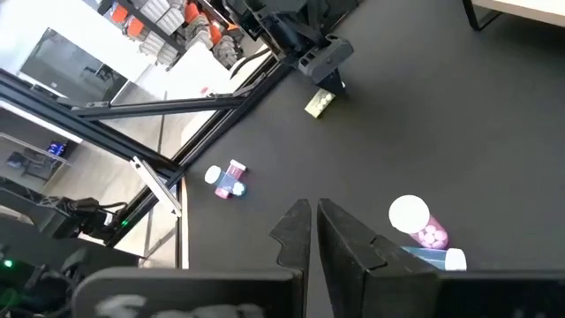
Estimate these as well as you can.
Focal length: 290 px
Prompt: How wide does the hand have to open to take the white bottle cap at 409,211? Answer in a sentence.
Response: The breadth of the white bottle cap at 409,211 is about 0.027 metres.

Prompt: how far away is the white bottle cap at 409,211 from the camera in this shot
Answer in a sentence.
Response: The white bottle cap at 409,211 is at a depth of 0.199 metres.

